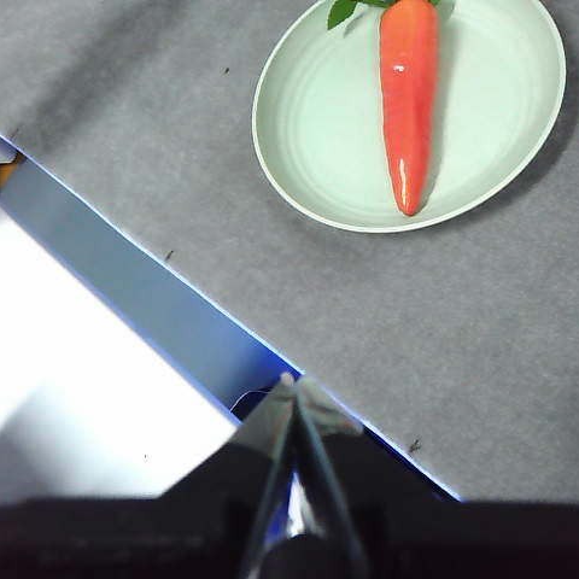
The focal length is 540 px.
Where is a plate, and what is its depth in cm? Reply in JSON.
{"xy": [317, 117], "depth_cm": 39.4}
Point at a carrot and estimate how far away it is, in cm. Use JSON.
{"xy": [409, 29], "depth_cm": 34.5}
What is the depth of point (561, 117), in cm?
33.6
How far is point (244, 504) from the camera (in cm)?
7.1
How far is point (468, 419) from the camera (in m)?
0.30
